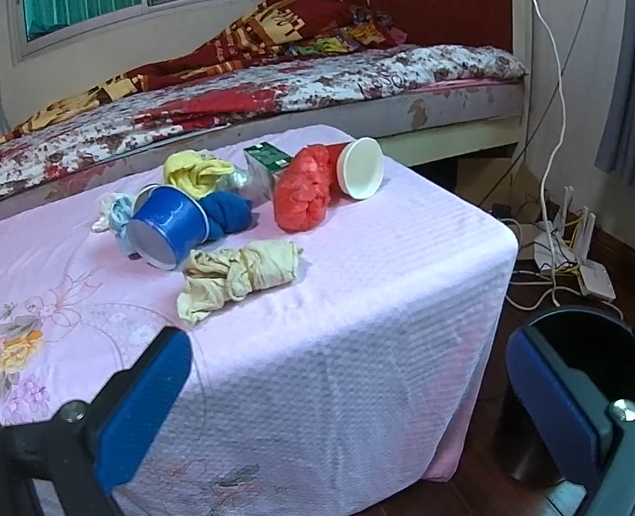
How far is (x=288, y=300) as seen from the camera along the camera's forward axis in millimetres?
324

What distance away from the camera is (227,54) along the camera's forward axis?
151.0 centimetres

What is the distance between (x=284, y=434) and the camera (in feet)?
1.112

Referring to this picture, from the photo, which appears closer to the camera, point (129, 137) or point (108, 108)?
point (129, 137)

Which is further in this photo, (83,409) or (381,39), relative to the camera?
(381,39)

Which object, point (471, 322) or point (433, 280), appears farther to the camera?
point (471, 322)

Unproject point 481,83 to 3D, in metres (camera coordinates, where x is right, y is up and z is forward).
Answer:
(0.468, 0.494, 0.922)

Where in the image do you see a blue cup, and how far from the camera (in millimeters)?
[169, 228], 355 millimeters

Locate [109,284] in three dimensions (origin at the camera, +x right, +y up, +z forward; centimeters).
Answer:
(-23.4, -3.5, 37.8)

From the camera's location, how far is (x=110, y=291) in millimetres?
367

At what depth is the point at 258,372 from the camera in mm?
289

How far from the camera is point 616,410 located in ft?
0.204

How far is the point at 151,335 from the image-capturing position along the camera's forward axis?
1.002 ft

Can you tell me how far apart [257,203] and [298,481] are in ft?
1.163

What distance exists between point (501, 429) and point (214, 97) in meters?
0.885

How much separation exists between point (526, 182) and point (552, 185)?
5.39 inches

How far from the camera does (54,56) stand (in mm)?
1550

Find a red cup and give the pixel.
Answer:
(358,168)

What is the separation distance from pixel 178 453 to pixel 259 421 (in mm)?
88

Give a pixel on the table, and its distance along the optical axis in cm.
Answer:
(49, 296), 36.7 cm
